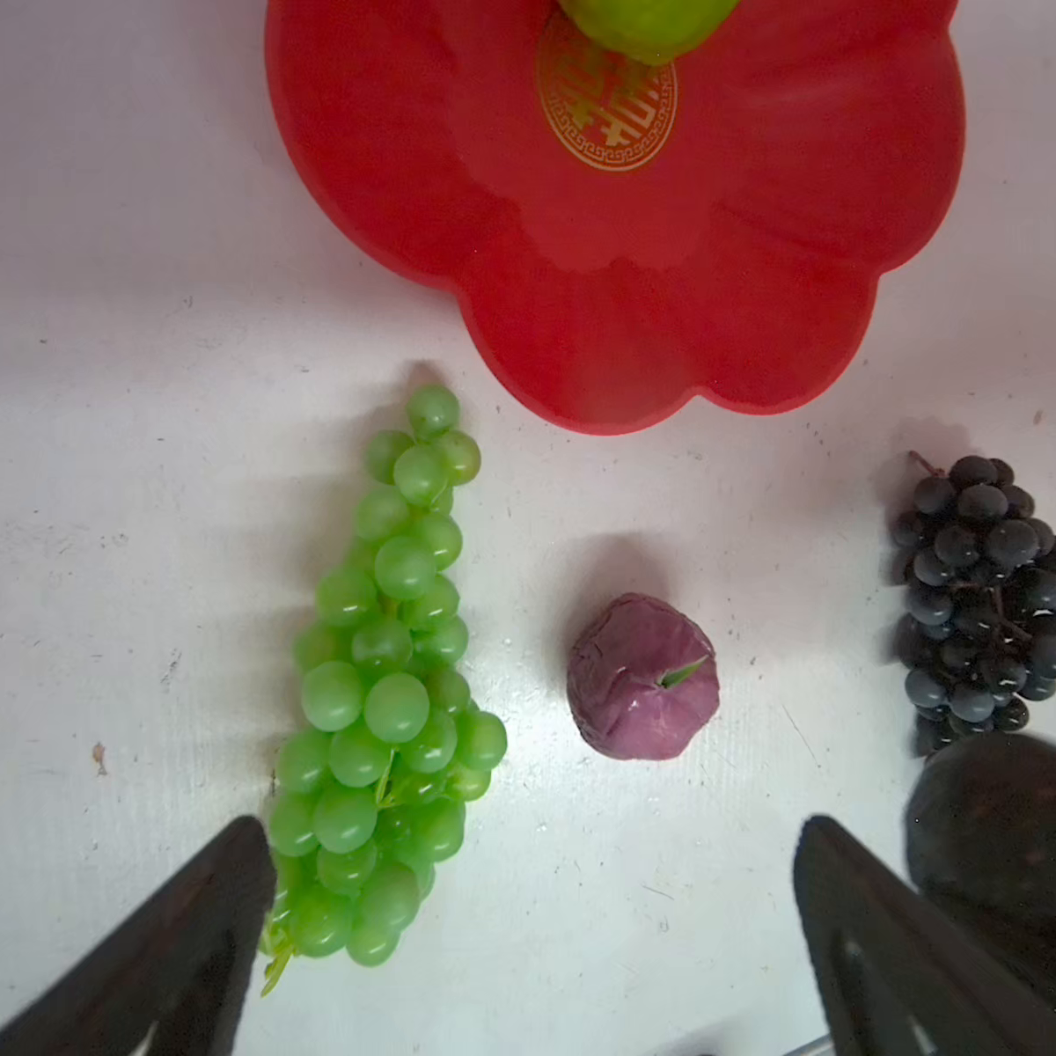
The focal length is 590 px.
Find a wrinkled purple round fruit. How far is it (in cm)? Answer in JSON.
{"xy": [641, 665], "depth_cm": 20.9}
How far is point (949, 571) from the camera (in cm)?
27.9
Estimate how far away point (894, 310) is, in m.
0.29
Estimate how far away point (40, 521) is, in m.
0.19
